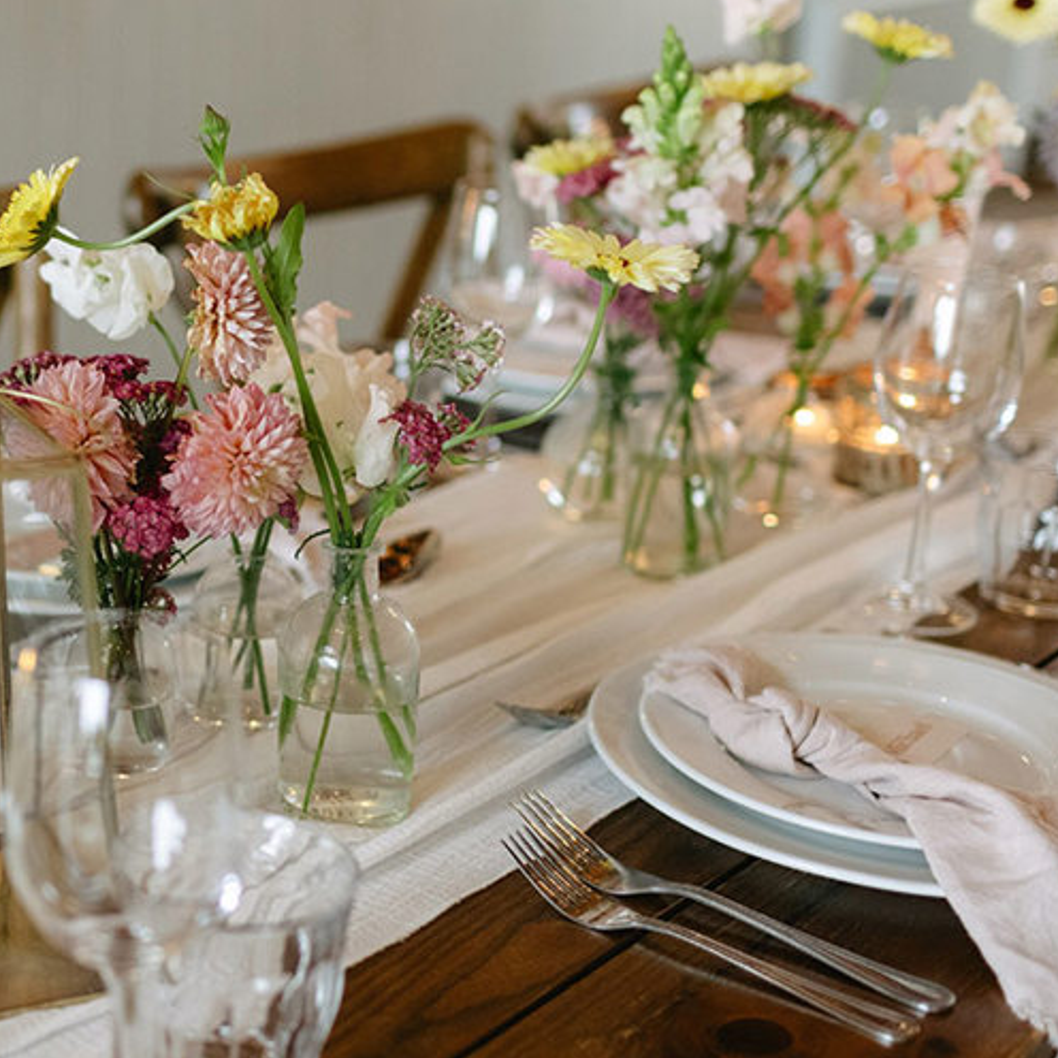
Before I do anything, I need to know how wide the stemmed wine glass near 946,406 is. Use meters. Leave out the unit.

0.07

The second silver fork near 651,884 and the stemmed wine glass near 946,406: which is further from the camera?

stemmed wine glass

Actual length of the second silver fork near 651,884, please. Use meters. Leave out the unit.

0.20

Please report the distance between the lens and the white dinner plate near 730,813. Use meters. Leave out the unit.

1.33

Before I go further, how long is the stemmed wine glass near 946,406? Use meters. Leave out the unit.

0.20

